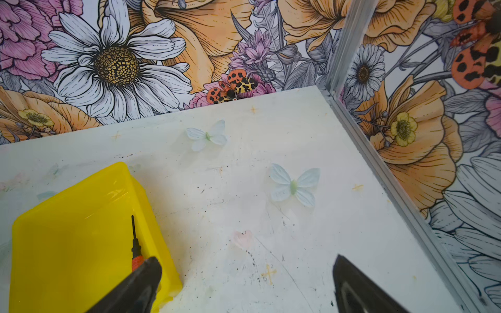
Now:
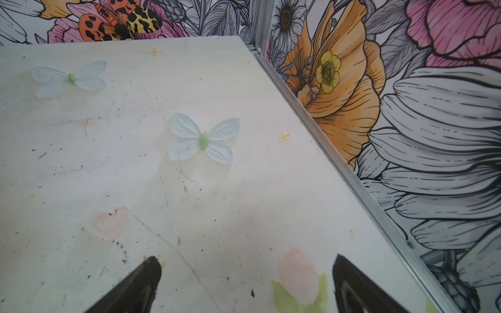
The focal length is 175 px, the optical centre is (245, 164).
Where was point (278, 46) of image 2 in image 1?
[353, 92]
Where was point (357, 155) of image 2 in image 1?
[430, 207]
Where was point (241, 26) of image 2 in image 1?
[318, 76]
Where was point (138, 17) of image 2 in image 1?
[242, 84]
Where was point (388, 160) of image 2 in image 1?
[463, 220]
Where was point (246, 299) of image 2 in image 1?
[327, 305]
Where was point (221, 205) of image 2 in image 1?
[308, 238]
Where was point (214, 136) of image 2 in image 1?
[301, 184]
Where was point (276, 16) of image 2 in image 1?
[353, 68]
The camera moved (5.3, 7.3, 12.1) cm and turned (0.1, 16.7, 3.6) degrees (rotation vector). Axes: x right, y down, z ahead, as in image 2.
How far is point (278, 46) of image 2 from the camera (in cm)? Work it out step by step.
In image 1: (353, 92)
Lens distortion: small, but non-square pixels can throw off triangulation
Estimated depth ≈ 43.3 cm
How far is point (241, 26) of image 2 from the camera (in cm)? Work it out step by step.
In image 1: (318, 76)
Lens distortion: small, but non-square pixels can throw off triangulation
Estimated depth ≈ 45.2 cm
